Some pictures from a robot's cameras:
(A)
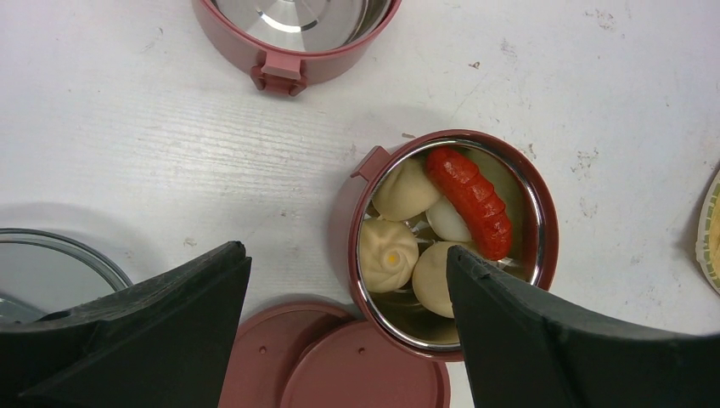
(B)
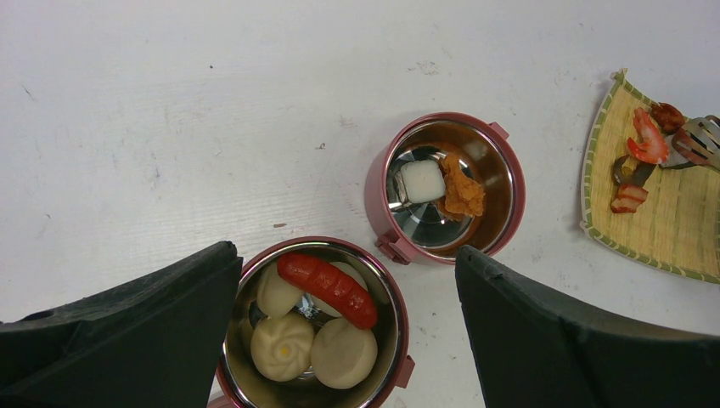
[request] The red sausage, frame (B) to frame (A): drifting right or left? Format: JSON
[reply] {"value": "right"}
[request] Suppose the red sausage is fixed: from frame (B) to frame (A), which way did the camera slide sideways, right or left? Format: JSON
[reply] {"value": "left"}
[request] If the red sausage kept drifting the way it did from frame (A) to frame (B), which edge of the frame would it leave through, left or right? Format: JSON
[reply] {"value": "left"}
